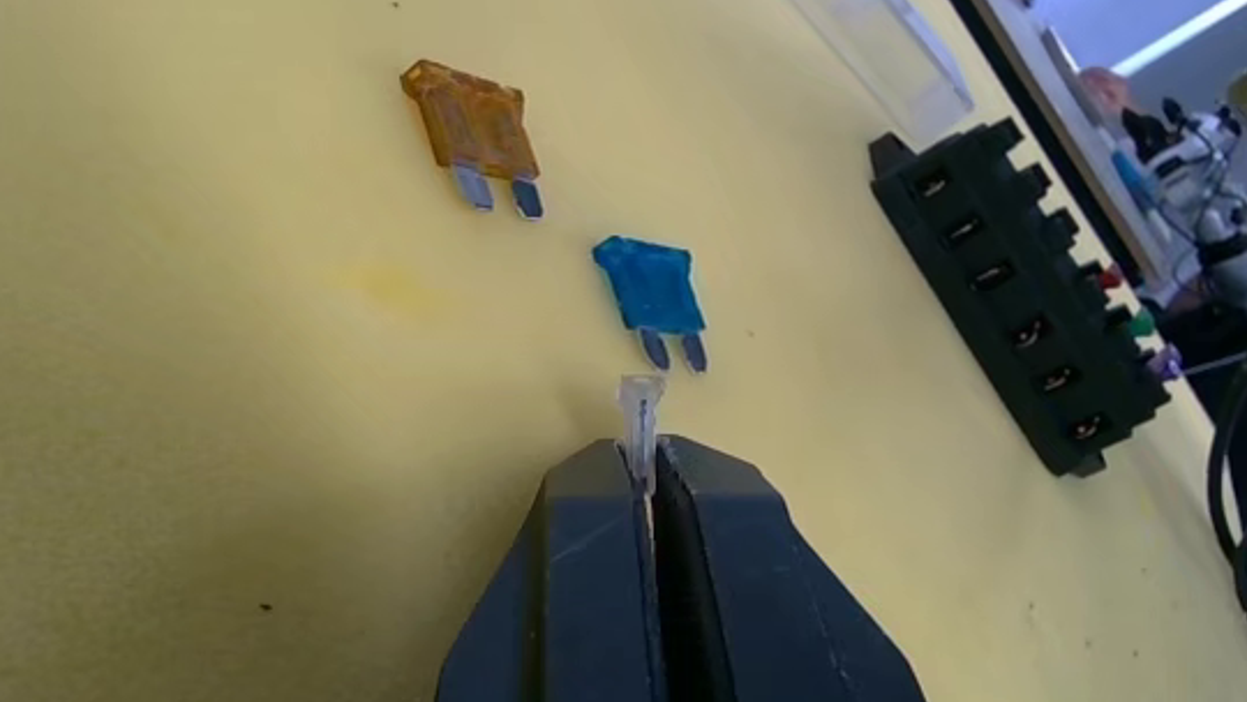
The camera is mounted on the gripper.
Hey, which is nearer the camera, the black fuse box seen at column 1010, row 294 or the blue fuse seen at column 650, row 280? The blue fuse is closer.
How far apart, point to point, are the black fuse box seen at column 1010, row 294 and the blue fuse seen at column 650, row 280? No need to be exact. ~0.18 m
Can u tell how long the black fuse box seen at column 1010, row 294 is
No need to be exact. About 0.10 m, I think.
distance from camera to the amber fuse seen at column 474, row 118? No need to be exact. Close to 0.13 m.
